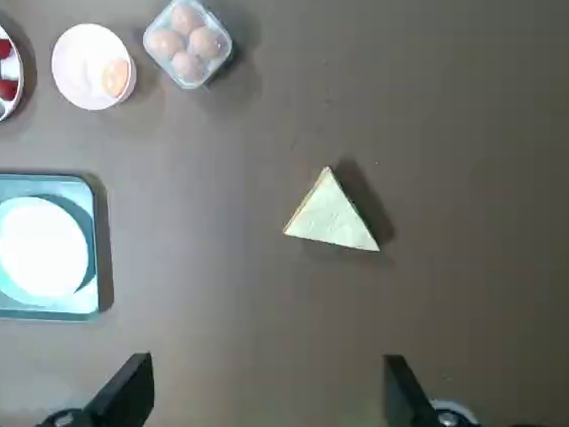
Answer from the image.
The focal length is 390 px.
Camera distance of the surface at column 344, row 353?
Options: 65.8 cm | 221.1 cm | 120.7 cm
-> 65.8 cm
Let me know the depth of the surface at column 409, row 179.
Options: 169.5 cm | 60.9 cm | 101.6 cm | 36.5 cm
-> 60.9 cm
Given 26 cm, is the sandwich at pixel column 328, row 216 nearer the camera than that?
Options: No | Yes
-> No
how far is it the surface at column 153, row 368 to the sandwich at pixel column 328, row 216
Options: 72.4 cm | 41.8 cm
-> 41.8 cm
